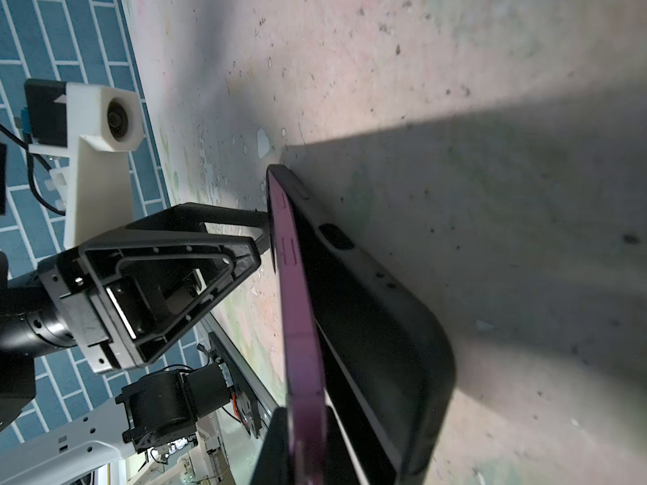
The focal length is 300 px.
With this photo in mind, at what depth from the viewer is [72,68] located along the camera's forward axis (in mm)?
519

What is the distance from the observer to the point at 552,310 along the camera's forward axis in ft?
0.290

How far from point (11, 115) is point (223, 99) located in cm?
51.7

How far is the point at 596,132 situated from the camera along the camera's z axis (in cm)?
7.3

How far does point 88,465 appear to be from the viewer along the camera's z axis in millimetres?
315

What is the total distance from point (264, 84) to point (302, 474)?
0.183 m

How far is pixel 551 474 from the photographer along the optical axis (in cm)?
9.9

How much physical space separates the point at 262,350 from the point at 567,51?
0.311 m

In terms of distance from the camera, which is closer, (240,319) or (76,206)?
(76,206)

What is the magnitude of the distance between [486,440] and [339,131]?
129 millimetres

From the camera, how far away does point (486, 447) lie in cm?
11.6

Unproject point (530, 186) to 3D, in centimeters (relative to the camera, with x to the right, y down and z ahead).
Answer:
(5.4, -1.4, 8.5)

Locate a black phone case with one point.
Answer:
(375,315)

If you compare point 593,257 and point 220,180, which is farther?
point 220,180

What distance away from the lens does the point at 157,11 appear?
0.338m

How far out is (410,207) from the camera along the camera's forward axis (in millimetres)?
118

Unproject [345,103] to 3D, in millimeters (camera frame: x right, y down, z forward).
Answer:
(9, -55, 132)

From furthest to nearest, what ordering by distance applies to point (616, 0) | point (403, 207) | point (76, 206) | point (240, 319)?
1. point (240, 319)
2. point (76, 206)
3. point (403, 207)
4. point (616, 0)
